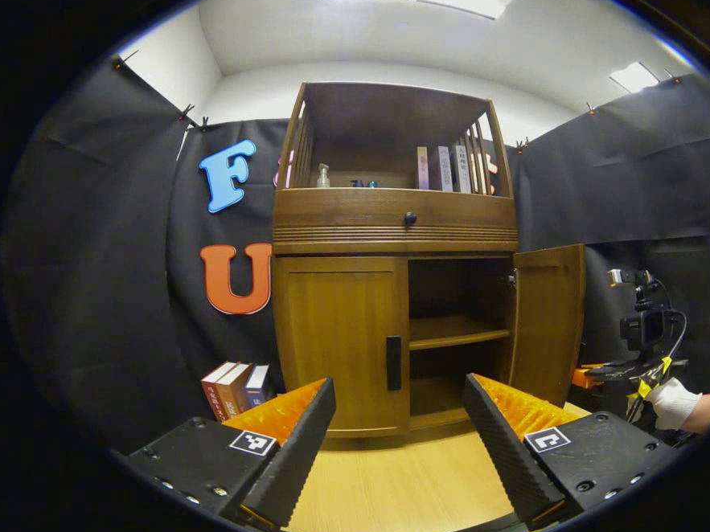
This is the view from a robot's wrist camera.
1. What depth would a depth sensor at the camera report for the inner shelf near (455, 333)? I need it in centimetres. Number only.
55.8
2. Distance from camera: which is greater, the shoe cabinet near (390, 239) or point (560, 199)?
point (560, 199)
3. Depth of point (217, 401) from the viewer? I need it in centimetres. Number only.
45.7
